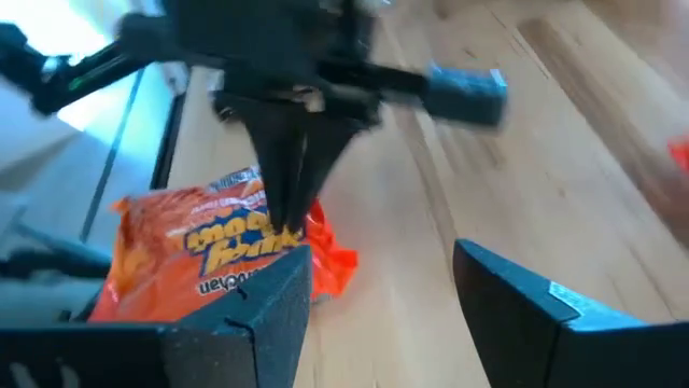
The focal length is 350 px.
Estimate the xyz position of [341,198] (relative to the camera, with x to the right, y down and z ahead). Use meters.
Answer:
(-0.006, 0.003, 0.233)

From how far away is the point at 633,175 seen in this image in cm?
17.2

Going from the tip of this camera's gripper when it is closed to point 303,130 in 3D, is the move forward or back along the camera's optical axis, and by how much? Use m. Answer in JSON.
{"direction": "forward", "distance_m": 0.060}

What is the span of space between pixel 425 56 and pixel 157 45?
7.51 inches

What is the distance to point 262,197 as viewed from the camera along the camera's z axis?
0.705ft

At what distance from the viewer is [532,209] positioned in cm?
18.2

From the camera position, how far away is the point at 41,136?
96.04 inches

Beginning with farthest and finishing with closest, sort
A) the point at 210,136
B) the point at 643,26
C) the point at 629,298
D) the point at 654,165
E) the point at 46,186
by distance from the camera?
the point at 46,186 → the point at 210,136 → the point at 643,26 → the point at 654,165 → the point at 629,298

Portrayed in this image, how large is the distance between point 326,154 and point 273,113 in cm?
3.2

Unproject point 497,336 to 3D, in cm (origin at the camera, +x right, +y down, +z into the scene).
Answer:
(3.3, 3.2, 7.7)

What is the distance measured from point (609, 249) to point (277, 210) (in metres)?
0.164

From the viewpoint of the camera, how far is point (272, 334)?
0.227 ft

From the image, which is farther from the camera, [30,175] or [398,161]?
[30,175]

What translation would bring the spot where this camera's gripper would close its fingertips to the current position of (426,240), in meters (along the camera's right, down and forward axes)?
(0.032, 0.008, 0.086)

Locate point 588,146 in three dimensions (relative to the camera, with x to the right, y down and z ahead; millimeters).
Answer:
(129, -26, 188)

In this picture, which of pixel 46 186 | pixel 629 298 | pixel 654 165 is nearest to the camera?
pixel 629 298

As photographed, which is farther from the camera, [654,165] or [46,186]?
[46,186]

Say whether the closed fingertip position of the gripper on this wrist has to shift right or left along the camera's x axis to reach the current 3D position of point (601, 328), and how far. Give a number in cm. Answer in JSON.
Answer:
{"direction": "right", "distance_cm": 3.0}

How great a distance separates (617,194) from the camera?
0.559 feet

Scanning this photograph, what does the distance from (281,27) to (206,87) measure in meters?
0.306

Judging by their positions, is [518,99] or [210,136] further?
[210,136]

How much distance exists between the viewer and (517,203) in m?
0.187

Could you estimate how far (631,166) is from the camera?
17.4 centimetres

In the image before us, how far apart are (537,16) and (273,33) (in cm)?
22.4

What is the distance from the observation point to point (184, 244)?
20.6cm

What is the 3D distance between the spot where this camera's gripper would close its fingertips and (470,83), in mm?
75
